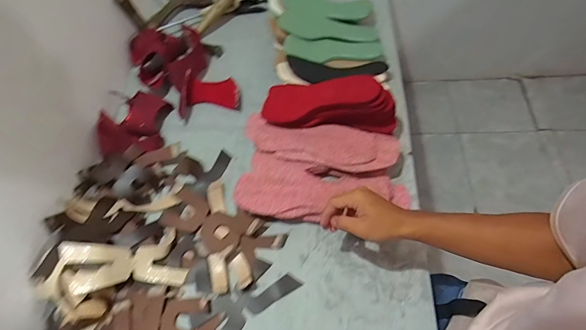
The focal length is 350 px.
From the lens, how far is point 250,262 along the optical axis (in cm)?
66.0

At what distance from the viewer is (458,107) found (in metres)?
1.690

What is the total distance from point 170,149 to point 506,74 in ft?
5.581

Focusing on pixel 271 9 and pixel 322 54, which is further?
pixel 271 9

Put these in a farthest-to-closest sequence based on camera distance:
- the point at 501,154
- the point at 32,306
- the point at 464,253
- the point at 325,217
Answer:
the point at 501,154
the point at 32,306
the point at 325,217
the point at 464,253

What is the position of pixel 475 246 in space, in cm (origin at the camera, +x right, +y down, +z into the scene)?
(23.5, 10.4, 44.8)

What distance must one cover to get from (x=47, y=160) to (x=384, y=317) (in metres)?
0.685

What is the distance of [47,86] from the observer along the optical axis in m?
0.653

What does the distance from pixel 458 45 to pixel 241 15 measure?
1.048 metres

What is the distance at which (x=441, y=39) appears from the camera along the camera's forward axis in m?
1.520

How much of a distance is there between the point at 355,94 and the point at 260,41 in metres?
0.396

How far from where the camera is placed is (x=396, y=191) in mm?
693

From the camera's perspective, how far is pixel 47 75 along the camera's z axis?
652 millimetres

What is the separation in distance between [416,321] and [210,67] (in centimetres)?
74.5

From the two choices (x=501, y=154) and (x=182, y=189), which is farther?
(x=501, y=154)

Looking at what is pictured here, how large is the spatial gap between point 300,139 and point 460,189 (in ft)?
3.403

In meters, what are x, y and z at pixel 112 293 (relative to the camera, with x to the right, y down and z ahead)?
(-0.322, 0.229, 0.622)

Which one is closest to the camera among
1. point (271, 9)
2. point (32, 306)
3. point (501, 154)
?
point (32, 306)

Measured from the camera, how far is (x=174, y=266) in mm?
658

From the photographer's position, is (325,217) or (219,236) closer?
(325,217)

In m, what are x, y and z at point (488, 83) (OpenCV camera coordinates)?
(0.980, -0.405, 1.740)

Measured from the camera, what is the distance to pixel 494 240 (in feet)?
1.443

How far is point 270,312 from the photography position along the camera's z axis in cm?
61.6
